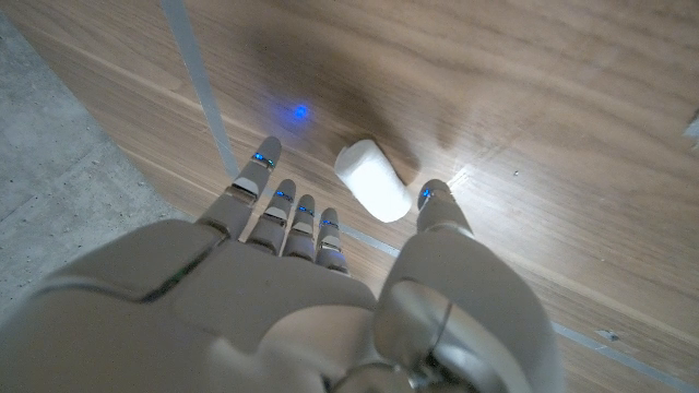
Which one is more in the foreground, the white bandage roll at (374, 181) or the spot at (332, 177)? the white bandage roll at (374, 181)
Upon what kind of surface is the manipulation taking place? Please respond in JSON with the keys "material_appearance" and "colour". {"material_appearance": "wood grain", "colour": "brown"}
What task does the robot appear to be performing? The robot appears to be reaching to grasp an object.
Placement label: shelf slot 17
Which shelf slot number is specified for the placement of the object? The specified shelf slot number is 17.
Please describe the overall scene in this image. A grey robotic hand with small blue lights on its fingers reaches over a wood-grain surface. A white, roughly cylindrical object lies between the thumb and the other fingers. Strips of grey tape cross the surface, and a grey floor is visible at the left.
